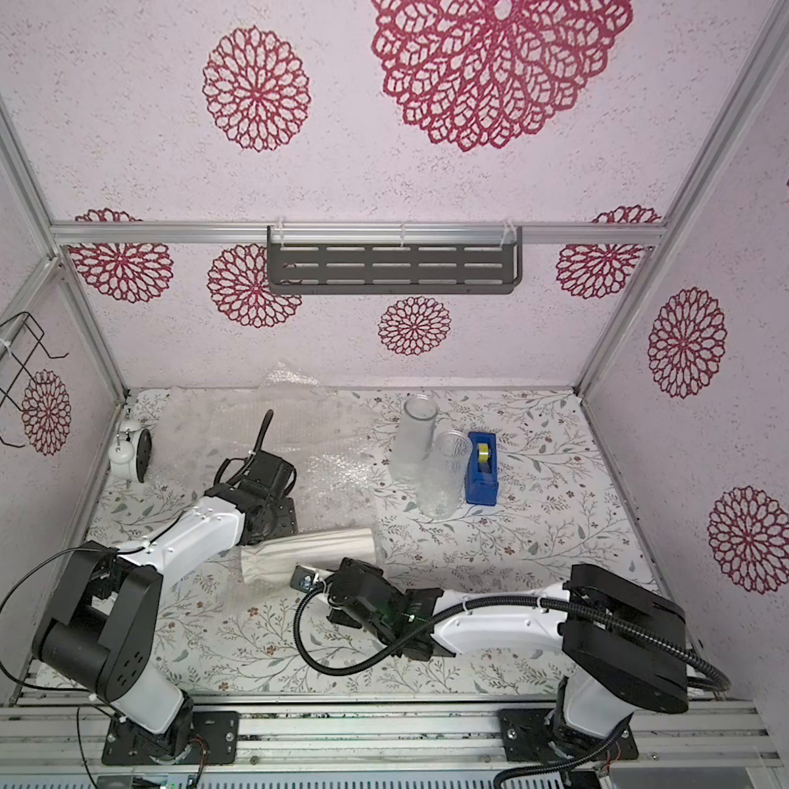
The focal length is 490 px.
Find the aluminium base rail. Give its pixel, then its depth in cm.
(8, 732), 76.8 cm
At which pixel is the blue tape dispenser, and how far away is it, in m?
(481, 484), 0.981 m
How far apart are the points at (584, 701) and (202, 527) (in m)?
0.501
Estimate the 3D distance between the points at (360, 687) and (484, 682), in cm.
20.5
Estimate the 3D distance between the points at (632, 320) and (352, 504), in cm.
74.4
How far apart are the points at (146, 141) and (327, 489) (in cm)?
71.8
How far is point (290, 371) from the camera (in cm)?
122.2
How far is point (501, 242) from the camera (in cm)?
95.0
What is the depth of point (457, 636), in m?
0.580
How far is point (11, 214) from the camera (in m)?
0.867
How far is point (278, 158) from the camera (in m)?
0.858
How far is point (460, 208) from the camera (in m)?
0.934
